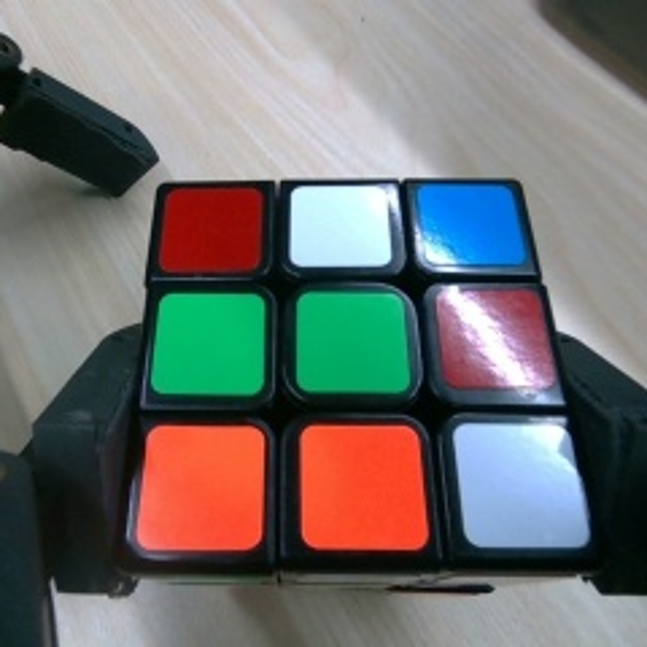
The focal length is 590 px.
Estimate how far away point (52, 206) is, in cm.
18.5
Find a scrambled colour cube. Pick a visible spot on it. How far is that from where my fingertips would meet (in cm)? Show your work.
Where the fingertips would meet: pixel (331, 357), depth: about 11.2 cm
Scrambled colour cube: pixel (349, 370), depth: about 6.9 cm
Ahead = object depth - fingertip depth = 6.9 - 11.2 = -4.3 cm
Right of the fingertips: about -0.1 cm
Down from the fingertips: about -0.1 cm
Total distance = sqrt(ahead^2 + right^2 + down^2) = sqrt((-4.3)^2 + (-0.1)^2 + (-0.1)^2) = 4.3 cm
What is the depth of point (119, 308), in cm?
16.8
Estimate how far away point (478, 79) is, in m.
0.21
